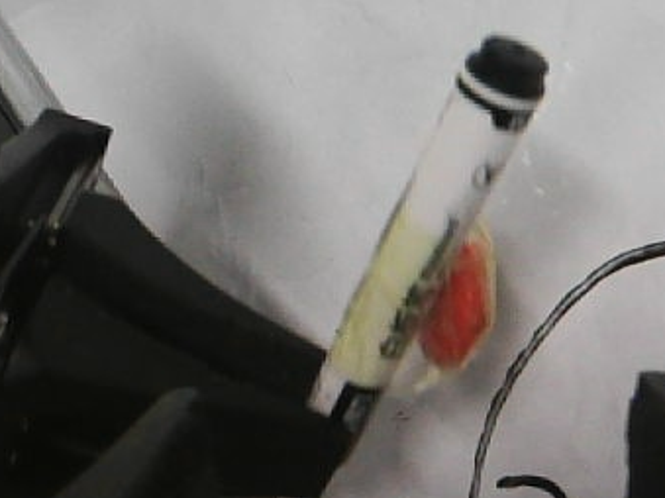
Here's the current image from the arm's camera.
> Can you tell how far the spot at pixel (644, 402) is from the camera? Use cm.
10.4 centimeters
> Find the distance between the spot at pixel (548, 400) and the camera. Use cm.
22.5 centimeters
> For this image, is the camera closer to the spot at pixel (126, 481) or not, when compared with the spot at pixel (177, 314)?
yes
> how far is it the spot at pixel (393, 351) to the spot at pixel (177, 314)
Use cm.
4.5 centimeters
> Depth estimate for the spot at pixel (42, 448), please. Use cm.
18.7 centimeters
> How far off is the spot at pixel (393, 351) from whoever took this picture? Use cm.
19.8 centimeters
